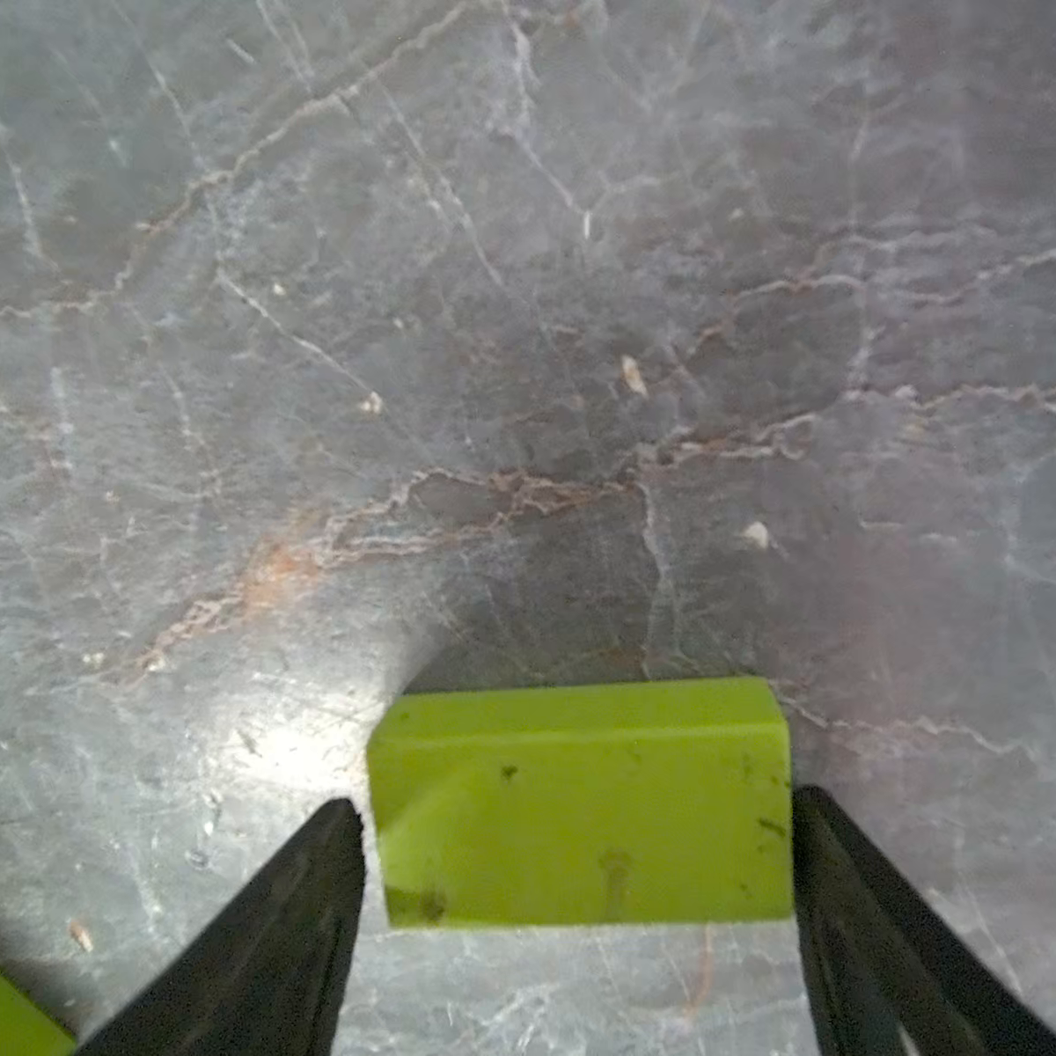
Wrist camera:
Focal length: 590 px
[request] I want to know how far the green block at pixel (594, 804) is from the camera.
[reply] approximately 84 mm
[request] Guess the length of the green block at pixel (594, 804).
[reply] approximately 60 mm
